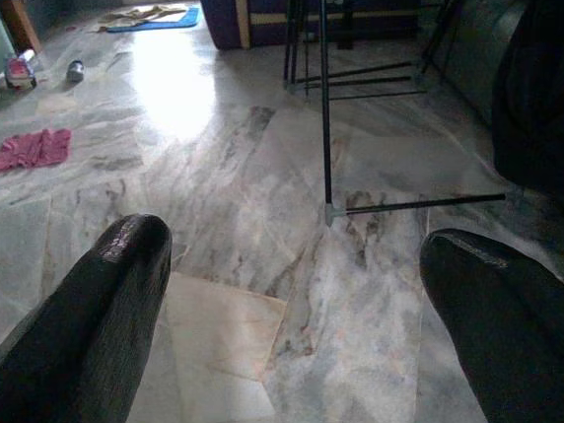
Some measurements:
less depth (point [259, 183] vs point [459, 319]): Point [459, 319].
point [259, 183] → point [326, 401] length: 69.0 cm.
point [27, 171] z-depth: 137.7 cm.
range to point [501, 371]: 7.4 cm.
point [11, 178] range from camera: 134.8 cm.
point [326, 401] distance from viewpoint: 79.1 cm.
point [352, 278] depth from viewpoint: 100.1 cm.
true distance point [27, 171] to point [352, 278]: 116.7 cm.
